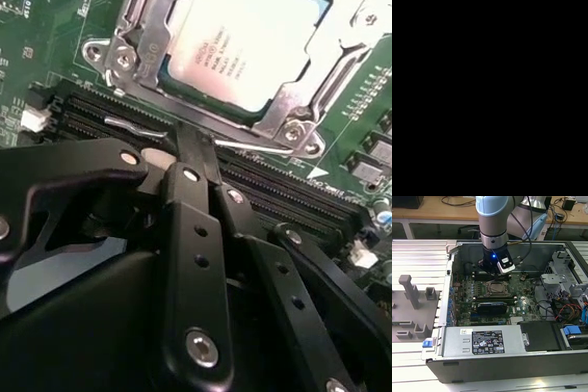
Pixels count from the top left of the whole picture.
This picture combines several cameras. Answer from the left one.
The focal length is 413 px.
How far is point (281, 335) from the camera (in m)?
0.076
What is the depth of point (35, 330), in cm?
6.2
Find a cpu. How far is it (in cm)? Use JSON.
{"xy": [248, 35], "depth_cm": 13.9}
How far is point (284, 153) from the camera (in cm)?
16.7
